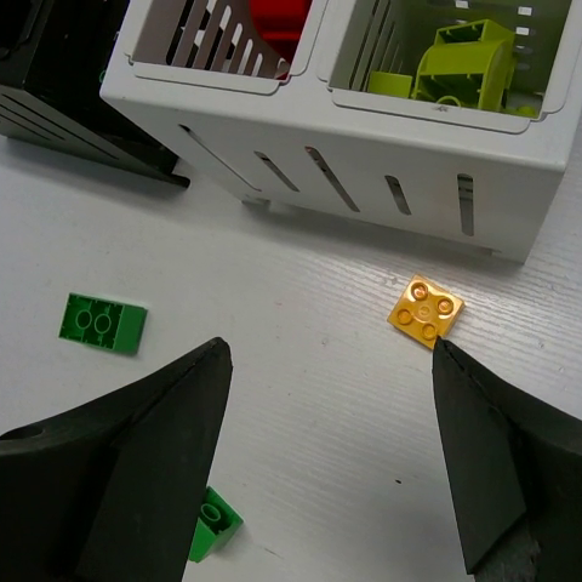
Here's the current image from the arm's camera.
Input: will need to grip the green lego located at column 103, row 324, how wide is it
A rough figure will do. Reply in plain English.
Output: Width-wise, the green lego located at column 103, row 324 comes in at 3 cm.
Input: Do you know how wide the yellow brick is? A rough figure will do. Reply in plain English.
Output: Width-wise, the yellow brick comes in at 3 cm.
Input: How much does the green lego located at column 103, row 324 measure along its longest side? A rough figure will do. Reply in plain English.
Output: The length of the green lego located at column 103, row 324 is about 5 cm.
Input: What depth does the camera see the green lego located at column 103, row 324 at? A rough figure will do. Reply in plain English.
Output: The camera is separated from the green lego located at column 103, row 324 by 32 cm.
